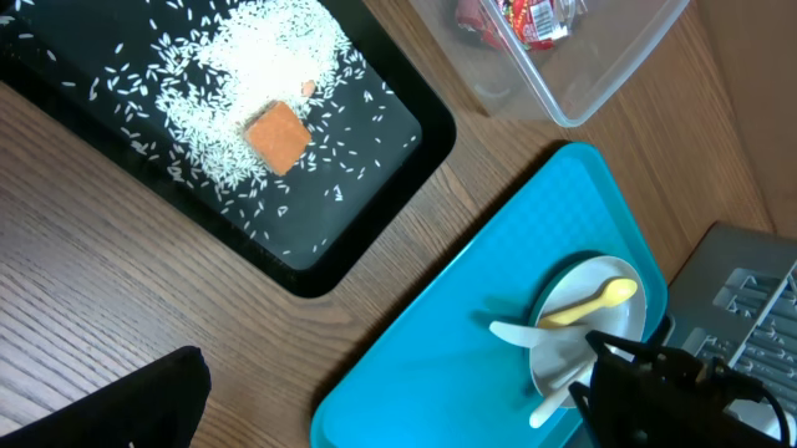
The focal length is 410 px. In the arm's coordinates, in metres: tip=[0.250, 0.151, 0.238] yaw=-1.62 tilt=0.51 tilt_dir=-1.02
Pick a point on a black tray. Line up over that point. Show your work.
Black tray: pixel (308, 269)
Spot straight below the gripper: (267, 216)
Gap right in the image ≈ 0.030 m
Gap up in the image ≈ -0.047 m
Image right, in the arm's axes = (cos(yaw), sin(yaw)) = (cos(-1.62), sin(-1.62)) = (-0.049, -0.999)
Image up, in the arm's axes = (-sin(yaw), cos(yaw)) = (0.999, -0.049)
Move = gap right * image right + gap up * image up = 0.030 * (-0.049, -0.999) + (-0.047) * (0.999, -0.049) = (-0.048, -0.028) m
New position = tip + move = (0.250, 0.151) + (-0.048, -0.028) = (0.202, 0.123) m
Length of the move = sqrt((-0.048)^2 + (-0.028)^2) = 0.056 m
Already lined up (within 0.02 m)? 0.056 >= 0.02, so no
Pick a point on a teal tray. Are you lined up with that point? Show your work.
Teal tray: pixel (436, 391)
Spot straight below the gripper: (267, 216)
Gap right in the image ≈ 0.158 m
Gap up in the image ≈ -0.192 m
Image right, in the arm's axes = (cos(yaw), sin(yaw)) = (cos(-1.62), sin(-1.62)) = (-0.049, -0.999)
Image up, in the arm's axes = (-sin(yaw), cos(yaw)) = (0.999, -0.049)
Move = gap right * image right + gap up * image up = 0.158 * (-0.049, -0.999) + (-0.192) * (0.999, -0.049) = (-0.200, -0.148) m
New position = tip + move = (0.250, 0.151) + (-0.200, -0.148) = (0.050, 0.003) m
Length of the move = sqrt((-0.200)^2 + (-0.148)^2) = 0.249 m
Lined up (within 0.02 m)? 0.249 >= 0.02, so no
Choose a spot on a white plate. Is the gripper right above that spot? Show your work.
White plate: pixel (557, 356)
Spot straight below the gripper: (267, 216)
Gap right in the image ≈ 0.317 m
Gap up in the image ≈ -0.185 m
Image right, in the arm's axes = (cos(yaw), sin(yaw)) = (cos(-1.62), sin(-1.62)) = (-0.049, -0.999)
Image up, in the arm's axes = (-sin(yaw), cos(yaw)) = (0.999, -0.049)
Move = gap right * image right + gap up * image up = 0.317 * (-0.049, -0.999) + (-0.185) * (0.999, -0.049) = (-0.200, -0.308) m
New position = tip + move = (0.250, 0.151) + (-0.200, -0.308) = (0.050, -0.157) m
Length of the move = sqrt((-0.200)^2 + (-0.308)^2) = 0.367 m
Lined up (within 0.02 m)? 0.367 >= 0.02, so no
